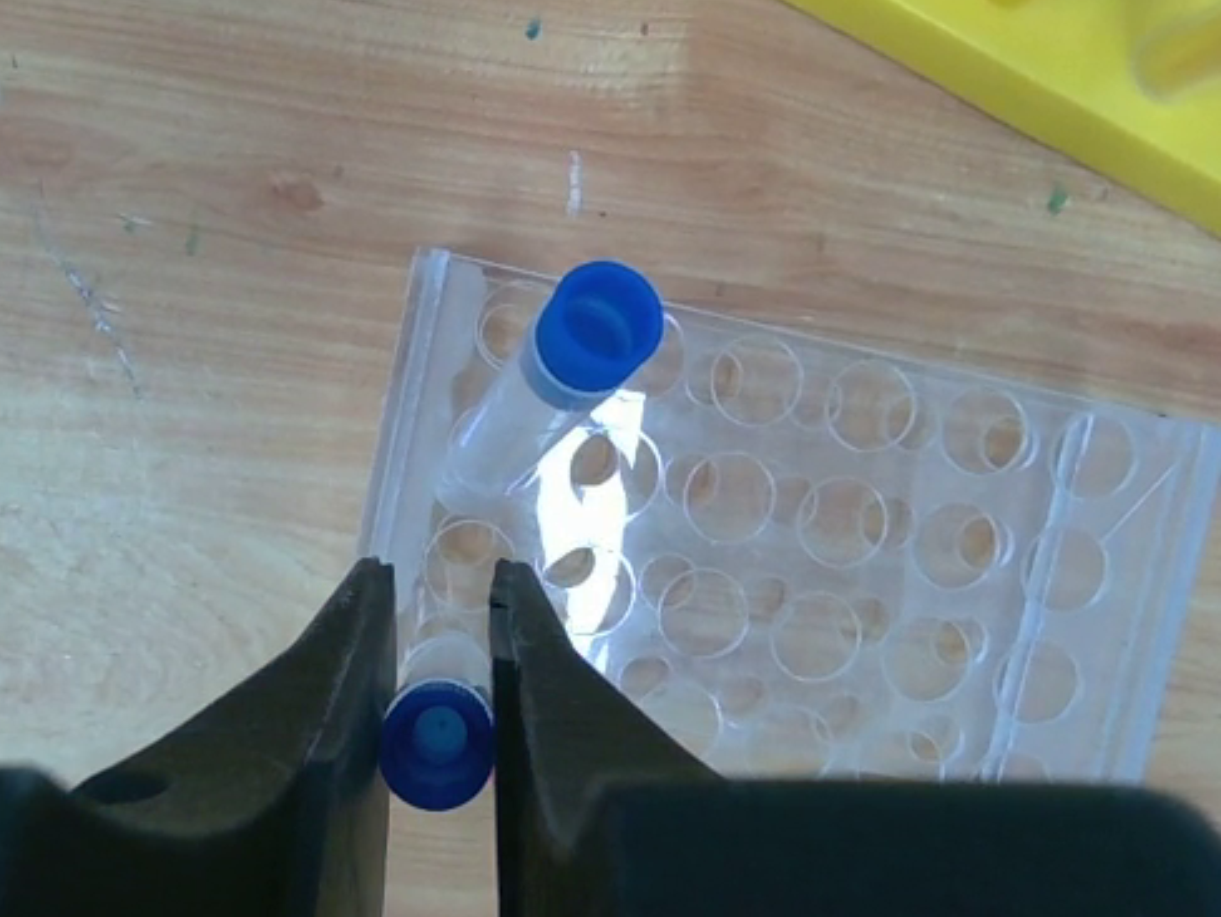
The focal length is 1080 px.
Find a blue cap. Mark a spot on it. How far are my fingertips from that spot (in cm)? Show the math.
Where the fingertips would meet: pixel (449, 593), depth ≈ 14.9 cm
Blue cap: pixel (438, 722), depth ≈ 11.3 cm
Forward = object depth − fingertip depth = 11.3 − 14.9 = -3.6 cm
Right of the fingertips ≈ 0.0 cm
Down from the fingertips ≈ 0.9 cm
Straight-line distance = √(forward² + right² + down²) = √((-3.6)² + 0.0² + 0.9²) = 3.7 cm
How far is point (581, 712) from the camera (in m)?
0.092
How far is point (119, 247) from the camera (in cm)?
19.5
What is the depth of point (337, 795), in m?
0.078
